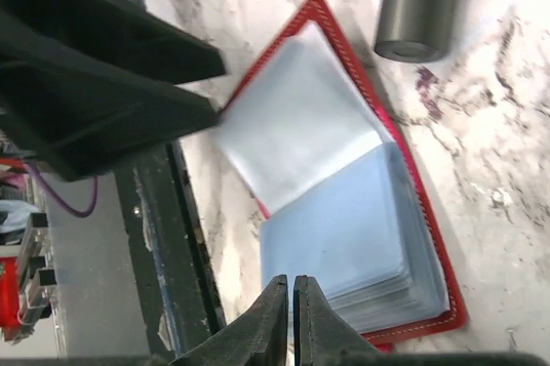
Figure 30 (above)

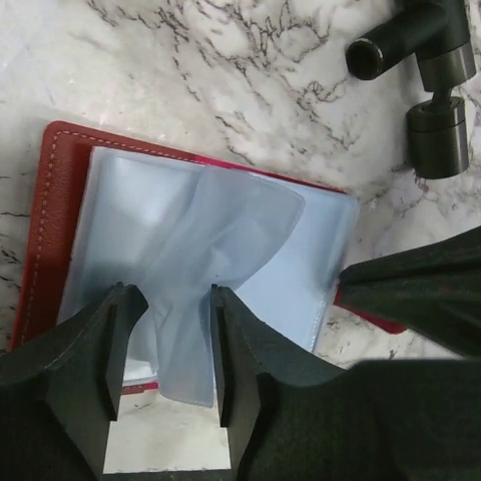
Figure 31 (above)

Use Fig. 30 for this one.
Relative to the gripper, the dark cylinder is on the right.
